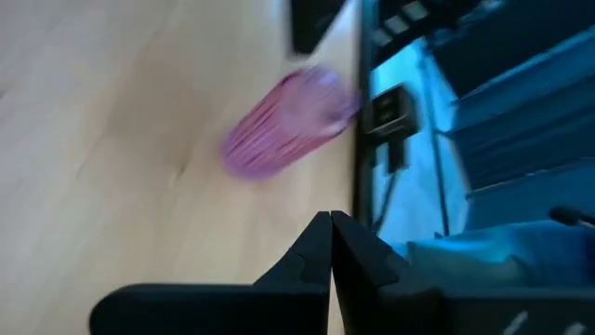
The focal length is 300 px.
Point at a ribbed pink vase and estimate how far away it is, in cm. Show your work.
Pixel: (304, 112)
Edge pixels: (264, 98), (308, 153)
Span in the image = sqrt((308 - 264)**2 + (153 - 98)**2) = 70 px
True span ~ 3.8 cm
Depth = focal length * true span / span in the image = 300 * 3.8 / 70 = 16.3 cm
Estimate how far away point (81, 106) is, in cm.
15.6
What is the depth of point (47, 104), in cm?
14.7
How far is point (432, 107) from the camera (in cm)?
252.4
